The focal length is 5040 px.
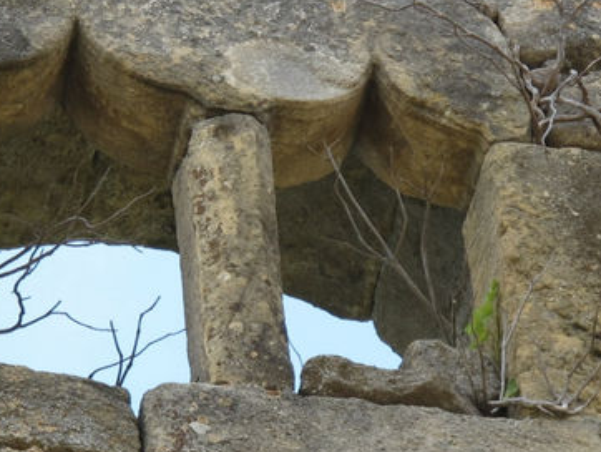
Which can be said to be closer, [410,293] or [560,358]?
[560,358]

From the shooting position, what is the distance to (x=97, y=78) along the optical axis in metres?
11.1

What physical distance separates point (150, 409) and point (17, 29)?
1626mm

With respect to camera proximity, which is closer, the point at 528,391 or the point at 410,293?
the point at 528,391

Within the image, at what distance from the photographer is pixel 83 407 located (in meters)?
9.47

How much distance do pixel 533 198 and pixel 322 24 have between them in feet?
2.52

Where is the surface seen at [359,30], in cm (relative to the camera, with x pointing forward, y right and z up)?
(1161, 14, 45)

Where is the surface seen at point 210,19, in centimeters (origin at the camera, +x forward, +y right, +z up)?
(1135, -20, 47)

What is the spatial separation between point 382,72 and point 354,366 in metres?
1.55

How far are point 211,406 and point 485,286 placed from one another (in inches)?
60.9

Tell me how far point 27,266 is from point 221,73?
701 mm

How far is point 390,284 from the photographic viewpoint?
12.8 meters

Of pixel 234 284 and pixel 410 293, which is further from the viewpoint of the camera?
pixel 410 293

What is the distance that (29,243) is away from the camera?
1207 centimetres

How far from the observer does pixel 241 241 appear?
34.6ft

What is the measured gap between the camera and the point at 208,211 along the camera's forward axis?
10720 mm

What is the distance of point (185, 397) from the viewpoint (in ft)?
31.6

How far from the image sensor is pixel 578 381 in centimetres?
1035

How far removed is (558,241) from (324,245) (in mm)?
1912

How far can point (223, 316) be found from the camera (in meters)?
10.3

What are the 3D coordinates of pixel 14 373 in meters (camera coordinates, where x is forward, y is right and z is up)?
(9.53, -0.54, -0.28)
